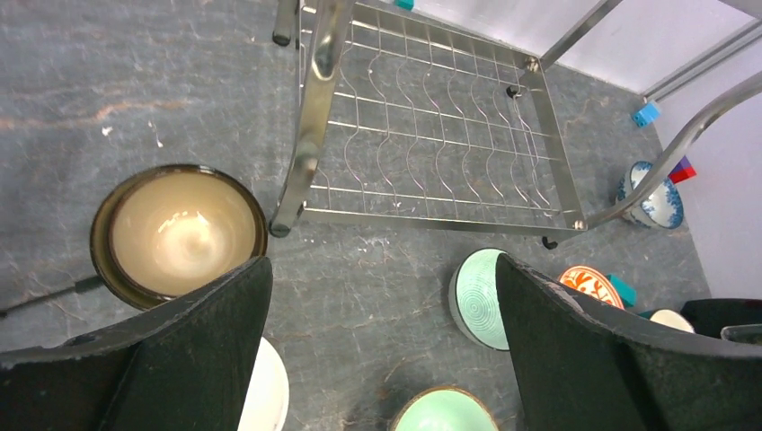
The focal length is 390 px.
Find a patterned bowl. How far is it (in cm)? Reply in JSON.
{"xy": [472, 296], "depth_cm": 43.4}
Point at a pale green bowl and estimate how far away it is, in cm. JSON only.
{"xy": [443, 409], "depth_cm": 36.3}
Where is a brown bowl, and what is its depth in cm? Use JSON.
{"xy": [178, 229], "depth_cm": 34.9}
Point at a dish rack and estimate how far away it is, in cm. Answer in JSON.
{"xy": [429, 145], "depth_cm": 53.8}
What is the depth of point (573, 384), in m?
0.087
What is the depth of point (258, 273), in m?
0.132
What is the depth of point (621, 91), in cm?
79.9
